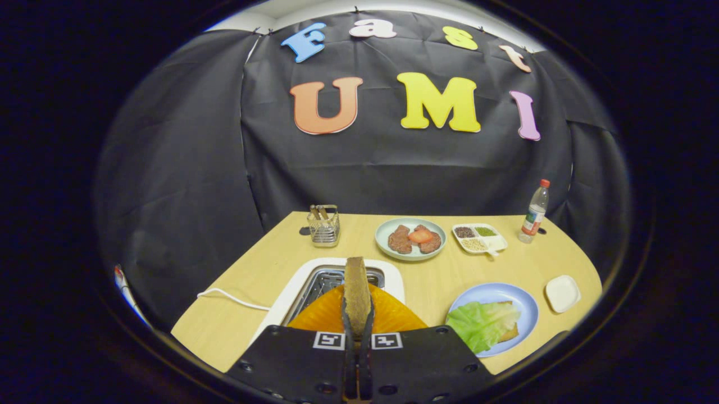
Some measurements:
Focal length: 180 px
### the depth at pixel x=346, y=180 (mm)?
755

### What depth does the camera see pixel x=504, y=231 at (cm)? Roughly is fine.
49

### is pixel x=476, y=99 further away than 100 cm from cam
no

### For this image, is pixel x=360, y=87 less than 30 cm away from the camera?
no

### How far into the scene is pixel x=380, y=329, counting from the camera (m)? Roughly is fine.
0.07

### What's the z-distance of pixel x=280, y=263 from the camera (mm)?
405

